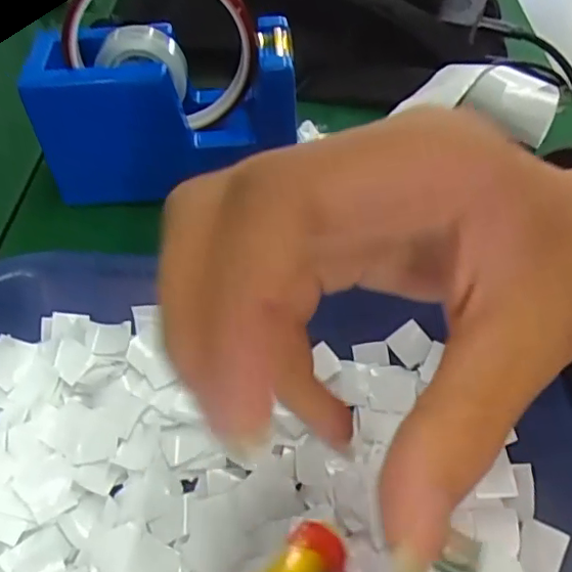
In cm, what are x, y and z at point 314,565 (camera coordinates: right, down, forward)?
(0.6, 6.0, 12.3)

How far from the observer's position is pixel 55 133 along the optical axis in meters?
0.28

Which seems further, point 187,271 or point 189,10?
point 189,10

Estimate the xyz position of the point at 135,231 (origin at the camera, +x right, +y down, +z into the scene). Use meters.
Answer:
(-0.087, -0.031, 0.327)

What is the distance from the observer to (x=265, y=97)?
0.28 m

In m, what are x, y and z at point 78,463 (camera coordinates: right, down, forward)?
(-0.078, 0.066, 0.213)

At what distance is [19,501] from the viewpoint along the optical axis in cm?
19.7

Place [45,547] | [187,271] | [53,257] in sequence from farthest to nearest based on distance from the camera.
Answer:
[53,257] > [45,547] > [187,271]

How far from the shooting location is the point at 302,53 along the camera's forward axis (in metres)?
0.38

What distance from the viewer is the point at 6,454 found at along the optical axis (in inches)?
8.17

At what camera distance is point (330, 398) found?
16.0 cm

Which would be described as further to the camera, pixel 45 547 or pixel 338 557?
pixel 45 547

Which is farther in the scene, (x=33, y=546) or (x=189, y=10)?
(x=189, y=10)

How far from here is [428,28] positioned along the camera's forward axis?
0.37 m

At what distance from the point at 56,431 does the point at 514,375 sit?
171 millimetres

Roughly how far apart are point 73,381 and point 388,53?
284 mm

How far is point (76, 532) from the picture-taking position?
0.20 meters

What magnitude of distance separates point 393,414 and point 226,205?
14.3cm

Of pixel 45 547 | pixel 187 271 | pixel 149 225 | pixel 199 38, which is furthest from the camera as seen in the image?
pixel 199 38

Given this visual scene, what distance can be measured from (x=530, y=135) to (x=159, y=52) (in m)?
0.23

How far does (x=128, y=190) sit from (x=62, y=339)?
9.8 cm

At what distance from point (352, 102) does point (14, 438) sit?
0.930ft

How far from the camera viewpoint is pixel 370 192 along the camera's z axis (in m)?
0.13
